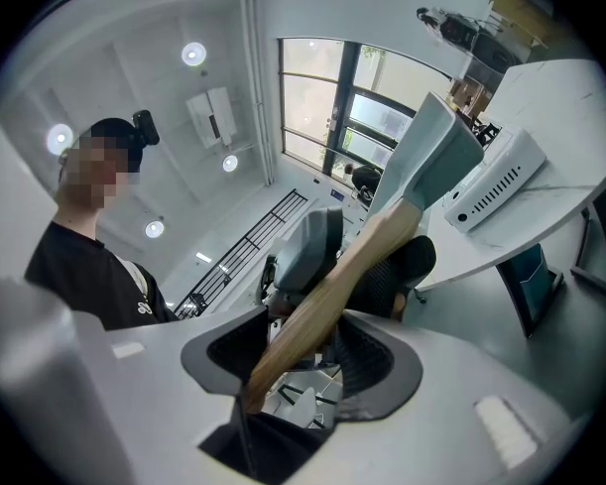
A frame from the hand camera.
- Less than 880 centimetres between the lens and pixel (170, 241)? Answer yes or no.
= Yes
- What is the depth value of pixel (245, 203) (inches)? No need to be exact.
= 207
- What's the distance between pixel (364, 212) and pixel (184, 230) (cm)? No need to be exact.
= 633
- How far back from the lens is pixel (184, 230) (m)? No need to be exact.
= 4.80
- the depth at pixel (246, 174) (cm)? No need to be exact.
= 551
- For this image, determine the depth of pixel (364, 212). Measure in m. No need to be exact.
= 4.13
